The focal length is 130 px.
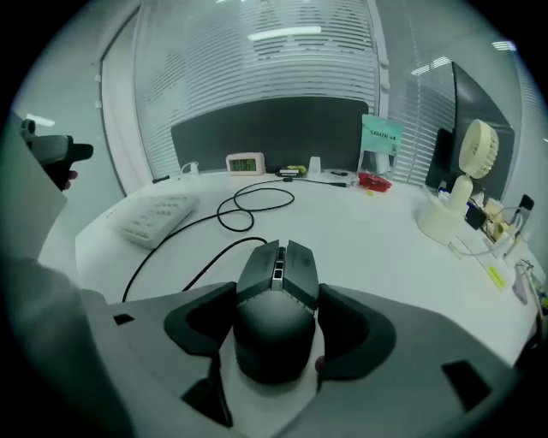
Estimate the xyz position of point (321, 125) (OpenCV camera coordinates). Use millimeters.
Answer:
(149, -302, 351)

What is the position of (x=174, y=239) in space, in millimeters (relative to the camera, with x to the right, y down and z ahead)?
(-172, 34, 186)

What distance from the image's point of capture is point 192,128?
44.0 centimetres

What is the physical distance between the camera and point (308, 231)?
0.19 metres

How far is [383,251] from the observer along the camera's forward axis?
0.486ft

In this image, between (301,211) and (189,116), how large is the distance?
0.69 metres

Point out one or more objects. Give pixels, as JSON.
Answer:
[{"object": "dark wired computer mouse", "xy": [276, 299]}]

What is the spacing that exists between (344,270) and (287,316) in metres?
0.09

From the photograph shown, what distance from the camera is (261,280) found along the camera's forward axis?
92 millimetres

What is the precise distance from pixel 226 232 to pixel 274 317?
15.2 centimetres

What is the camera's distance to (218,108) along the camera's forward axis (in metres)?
0.42

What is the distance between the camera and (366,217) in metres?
0.21

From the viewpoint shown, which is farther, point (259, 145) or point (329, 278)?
point (259, 145)

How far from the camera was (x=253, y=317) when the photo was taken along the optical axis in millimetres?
76

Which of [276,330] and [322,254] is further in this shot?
[322,254]

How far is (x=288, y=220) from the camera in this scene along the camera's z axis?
21.8 cm

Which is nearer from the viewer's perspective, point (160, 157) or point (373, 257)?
point (373, 257)

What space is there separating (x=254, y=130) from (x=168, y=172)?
2.167ft
